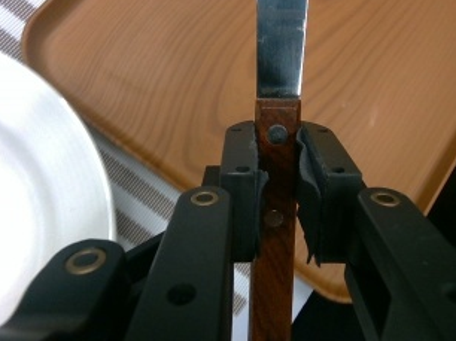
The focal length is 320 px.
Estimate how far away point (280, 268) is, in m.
0.10
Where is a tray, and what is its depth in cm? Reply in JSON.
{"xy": [142, 46], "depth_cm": 20.4}
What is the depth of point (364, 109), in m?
0.23
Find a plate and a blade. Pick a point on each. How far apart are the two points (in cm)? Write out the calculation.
Plate: pixel (26, 200), depth ≈ 17.8 cm
Blade: pixel (273, 43), depth ≈ 9.1 cm
Offset in the image plane ≈ 14.3 cm
Depth offset = 17.8 - 9.1 = 8.7 cm
Total distance = √(offset in the image plane² + depth offset²) = √(14.3² + 8.7²) = 16.7 cm
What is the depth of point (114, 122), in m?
0.20
